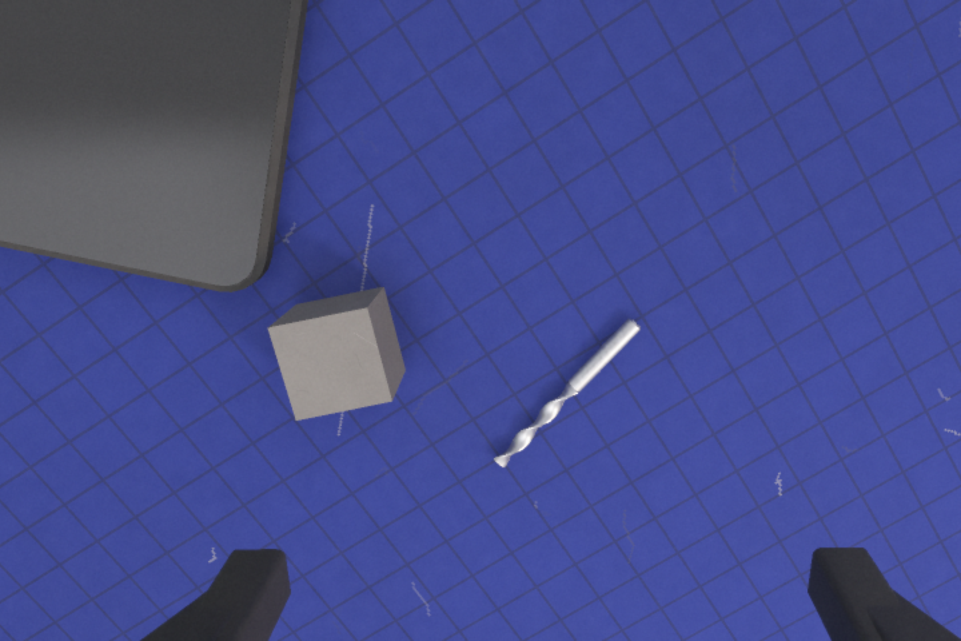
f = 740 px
Prompt: What's the left-right separation from the fingertips to the drill bit at (573,386)?
Response: 0.007 m to the right

Prompt: Sideways and up-down adjustment to point the claw at the block at (338,353)?
(A) 0.049 m to the left and 0.007 m up (B) 0.049 m to the right and 0.007 m up
Response: (A) 0.049 m to the left and 0.007 m up

Prompt: how far in front of the tool tip is the drill bit at (573,386), along the approach
(A) 0.567 m (B) 0.166 m (C) 0.090 m (D) 0.307 m
Response: (C) 0.090 m

Prompt: Move the jaws to point at the point at (2,634): how far each way?
(A) 0.159 m to the right and 0.086 m down (B) 0.159 m to the left and 0.086 m down (C) 0.159 m to the left and 0.086 m up (D) 0.159 m to the right and 0.086 m up
Response: (B) 0.159 m to the left and 0.086 m down

Prompt: What left-right shift would put the TCP in line with the point at (478,466)?
Response: 0.019 m to the left

Prompt: Relative to my fingertips, how far to the side is the point at (589,413)?
Response: 0.012 m to the right

